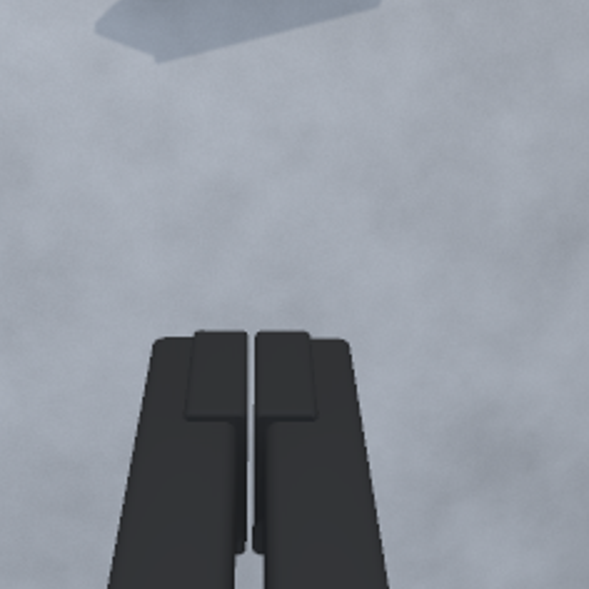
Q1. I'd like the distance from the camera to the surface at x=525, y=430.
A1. The z-distance from the camera to the surface at x=525, y=430 is 0.363 m.

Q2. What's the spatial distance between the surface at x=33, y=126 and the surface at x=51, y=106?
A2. Measured in 3D, the distance from the surface at x=33, y=126 to the surface at x=51, y=106 is 0.009 m.

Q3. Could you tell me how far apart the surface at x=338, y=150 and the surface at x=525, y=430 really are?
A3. Straight-line distance, the surface at x=338, y=150 to the surface at x=525, y=430: 0.149 m.

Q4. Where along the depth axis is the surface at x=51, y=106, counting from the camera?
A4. The picture puts the surface at x=51, y=106 at a depth of 0.283 m.

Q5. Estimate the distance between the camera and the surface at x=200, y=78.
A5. The surface at x=200, y=78 is at a depth of 0.287 m.

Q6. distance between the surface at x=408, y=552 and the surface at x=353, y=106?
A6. The distance separating the surface at x=408, y=552 and the surface at x=353, y=106 is roughly 0.199 m.

